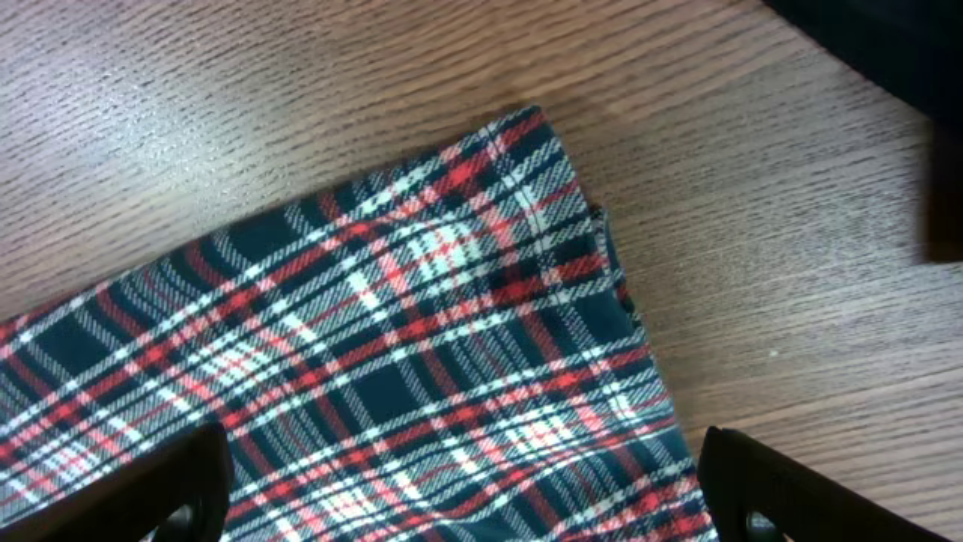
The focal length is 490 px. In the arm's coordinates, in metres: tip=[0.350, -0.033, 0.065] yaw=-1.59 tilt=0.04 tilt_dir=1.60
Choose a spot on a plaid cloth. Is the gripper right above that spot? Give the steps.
Plaid cloth: at (396, 325)
Spot straight below the gripper: (485, 308)
Gap right in the image ≈ -0.030 m
Gap up in the image ≈ -0.013 m
Image right, in the arm's axes = (cos(yaw), sin(yaw)) = (cos(-1.59), sin(-1.59)) = (-0.019, -1.000)
Image up, in the arm's axes = (-sin(yaw), cos(yaw)) = (1.000, -0.019)
Move = gap right × image right + gap up × image up = -0.030 × (-0.019, -1.000) + (-0.013) × (1.000, -0.019) = (-0.012, 0.030) m
Goal = tip + move = (0.350, -0.033) + (-0.012, 0.030) = (0.338, -0.003) m
Length of the move = √((-0.012)² + 0.030²) = 0.032 m
Lined up (within 0.02 m)? 0.032 ≥ 0.02, so no
